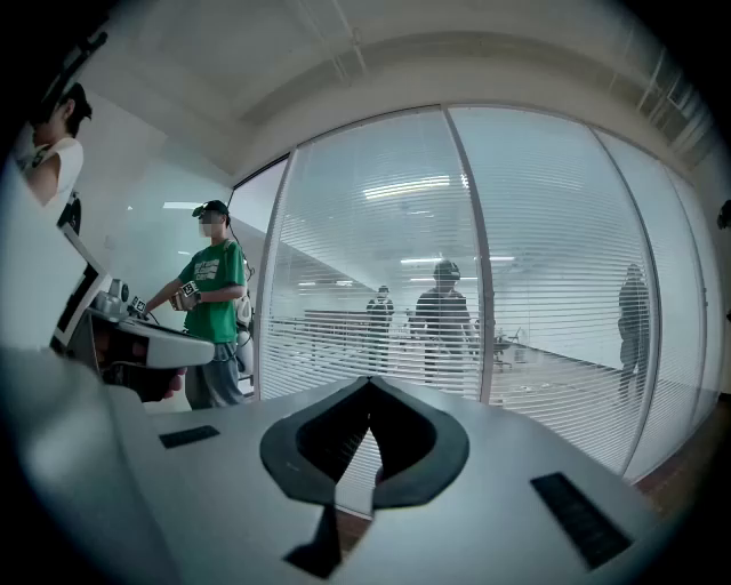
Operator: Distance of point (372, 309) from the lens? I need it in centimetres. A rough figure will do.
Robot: 57 cm
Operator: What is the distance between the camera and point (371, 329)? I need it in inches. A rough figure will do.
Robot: 22 in
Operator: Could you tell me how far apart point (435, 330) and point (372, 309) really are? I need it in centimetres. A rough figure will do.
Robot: 21 cm
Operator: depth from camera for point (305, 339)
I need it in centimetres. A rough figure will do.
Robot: 64 cm
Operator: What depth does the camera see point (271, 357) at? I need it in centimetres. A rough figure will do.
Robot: 70 cm
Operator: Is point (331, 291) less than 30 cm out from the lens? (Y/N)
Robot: N
